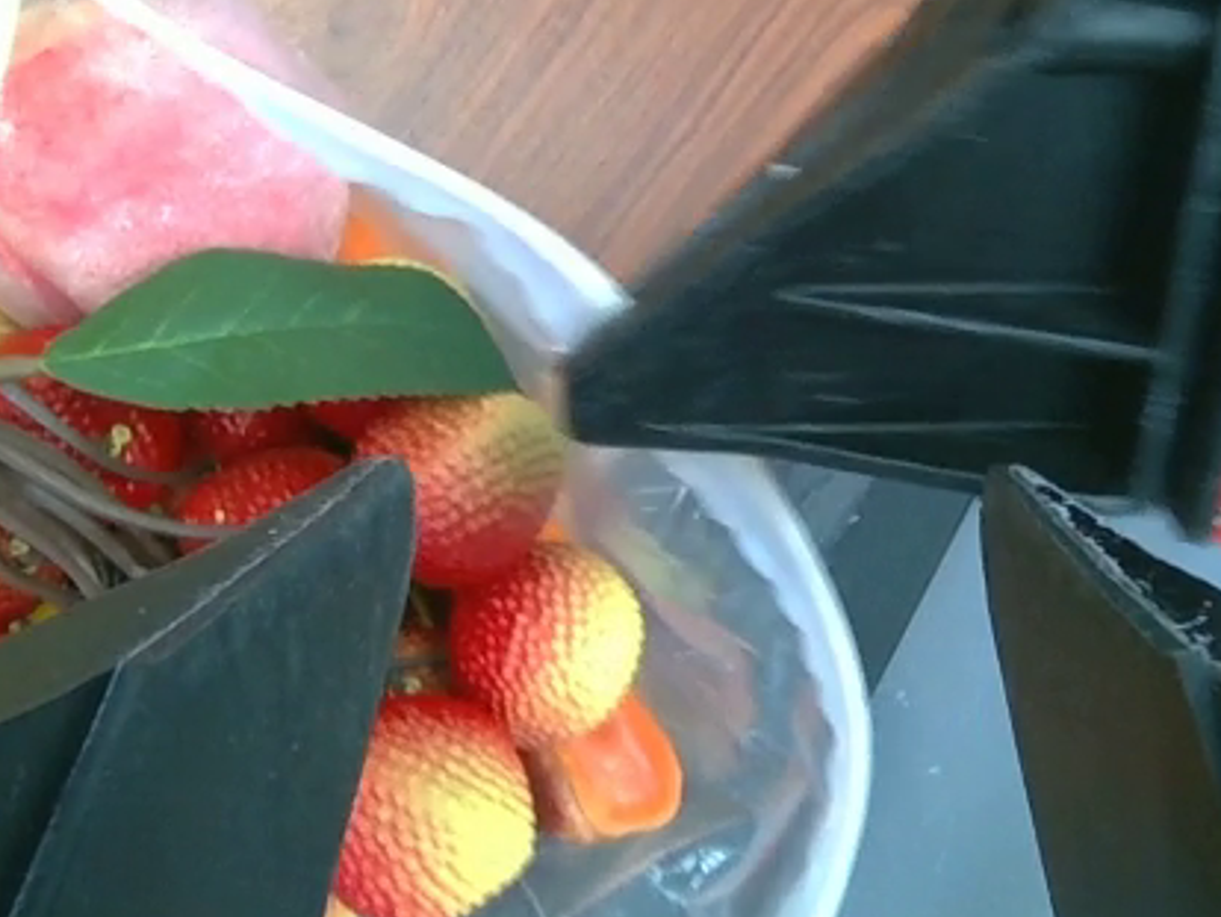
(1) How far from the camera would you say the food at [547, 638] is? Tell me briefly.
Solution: The camera is 0.204 m from the food at [547, 638].
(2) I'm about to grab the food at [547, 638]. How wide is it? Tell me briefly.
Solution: Roughly 0.033 m.
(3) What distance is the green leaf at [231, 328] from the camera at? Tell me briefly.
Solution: About 0.194 m.
